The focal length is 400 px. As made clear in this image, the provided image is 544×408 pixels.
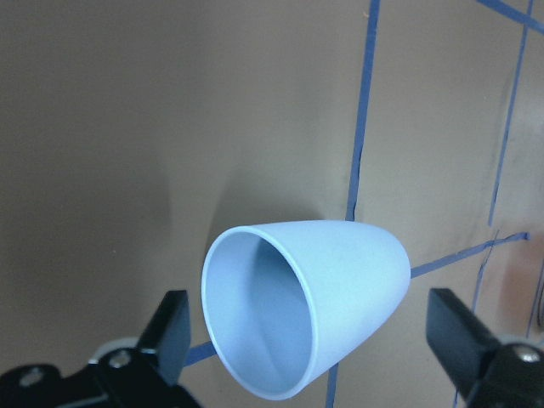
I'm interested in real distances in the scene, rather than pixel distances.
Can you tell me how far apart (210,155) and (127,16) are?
7.0 centimetres

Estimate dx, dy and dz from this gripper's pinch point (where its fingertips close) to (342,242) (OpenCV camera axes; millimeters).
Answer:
(19, -19, 32)

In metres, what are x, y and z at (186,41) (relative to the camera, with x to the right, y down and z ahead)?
(-0.042, -0.073, 0.180)

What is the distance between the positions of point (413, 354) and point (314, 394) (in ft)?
0.453

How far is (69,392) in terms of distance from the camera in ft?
0.315

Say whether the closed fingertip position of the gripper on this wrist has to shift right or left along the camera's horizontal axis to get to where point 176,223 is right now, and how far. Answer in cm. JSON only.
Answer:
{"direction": "left", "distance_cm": 6.2}

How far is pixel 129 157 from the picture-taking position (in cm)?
17.4

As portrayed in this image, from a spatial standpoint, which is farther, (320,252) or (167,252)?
(167,252)

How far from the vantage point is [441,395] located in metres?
0.457

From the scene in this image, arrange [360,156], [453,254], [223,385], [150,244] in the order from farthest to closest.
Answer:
1. [453,254]
2. [360,156]
3. [223,385]
4. [150,244]

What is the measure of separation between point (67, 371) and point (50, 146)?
99 millimetres

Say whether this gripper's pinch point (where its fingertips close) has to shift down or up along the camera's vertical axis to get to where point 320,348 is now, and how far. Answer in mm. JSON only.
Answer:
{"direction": "down", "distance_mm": 20}

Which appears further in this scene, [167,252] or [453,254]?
[453,254]

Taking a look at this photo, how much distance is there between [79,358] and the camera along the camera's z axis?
178 millimetres

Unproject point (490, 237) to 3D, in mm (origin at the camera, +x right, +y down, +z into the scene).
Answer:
(239, 40, 451)

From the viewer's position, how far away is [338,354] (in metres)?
0.174

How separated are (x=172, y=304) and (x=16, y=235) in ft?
0.239

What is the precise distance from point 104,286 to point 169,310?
68 millimetres

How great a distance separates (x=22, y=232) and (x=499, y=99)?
0.414 meters

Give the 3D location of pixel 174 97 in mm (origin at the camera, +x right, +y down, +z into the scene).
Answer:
(-48, -48, 182)

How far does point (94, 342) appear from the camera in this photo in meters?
0.181

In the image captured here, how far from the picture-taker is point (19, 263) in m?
0.155

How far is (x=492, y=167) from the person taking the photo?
416mm

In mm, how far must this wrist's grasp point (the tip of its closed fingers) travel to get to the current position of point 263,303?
67

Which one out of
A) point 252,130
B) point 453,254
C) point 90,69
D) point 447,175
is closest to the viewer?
point 90,69

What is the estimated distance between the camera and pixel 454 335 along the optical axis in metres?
0.121

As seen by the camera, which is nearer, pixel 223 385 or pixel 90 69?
pixel 90 69
